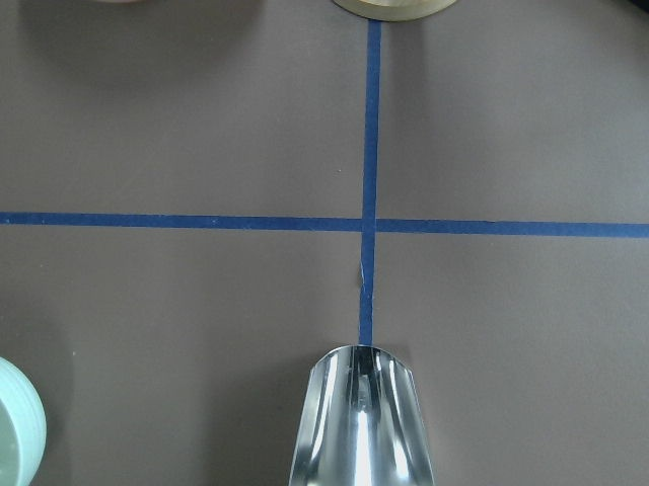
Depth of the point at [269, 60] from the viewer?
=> 14.4 inches
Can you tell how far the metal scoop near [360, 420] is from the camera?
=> 12.8 inches
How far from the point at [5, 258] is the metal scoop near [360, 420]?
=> 12.0 inches
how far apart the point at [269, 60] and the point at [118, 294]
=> 8.6 inches
